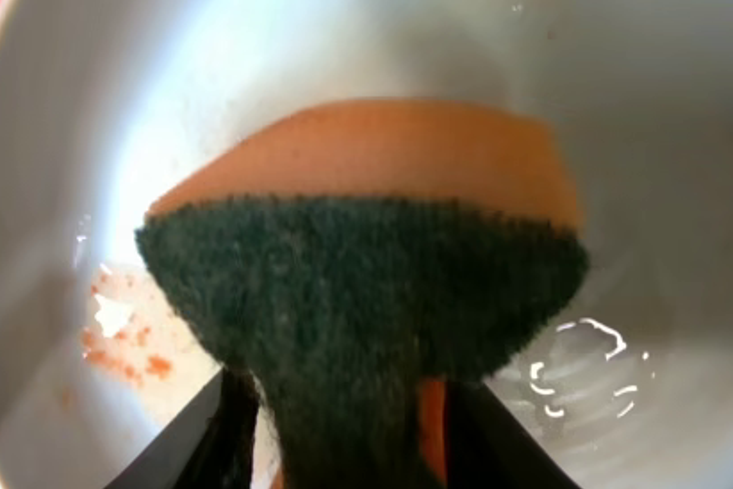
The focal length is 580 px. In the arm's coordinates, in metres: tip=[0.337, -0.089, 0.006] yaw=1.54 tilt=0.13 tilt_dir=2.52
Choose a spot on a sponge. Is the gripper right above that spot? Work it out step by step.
Sponge: at (366, 254)
Spot straight below the gripper: (342, 396)
Error right in the picture ≈ 0.003 m
Error up in the picture ≈ 0.029 m
Picture right, in the arm's axes = (cos(yaw), sin(yaw)) = (cos(1.54), sin(1.54)) = (0.031, 1.000)
Picture up, in the arm's axes = (-sin(yaw), cos(yaw)) = (-1.000, 0.031)
Move = error right × picture right + error up × picture up = 0.003 × (0.031, 1.000) + 0.029 × (-1.000, 0.031) = (-0.029, 0.004) m
New position = tip + move = (0.337, -0.089) + (-0.029, 0.004) = (0.308, -0.085) m
Length of the move = √((-0.029)² + 0.004²) = 0.029 m
Lined up (within 0.02 m)? 0.029 ≥ 0.02, so no
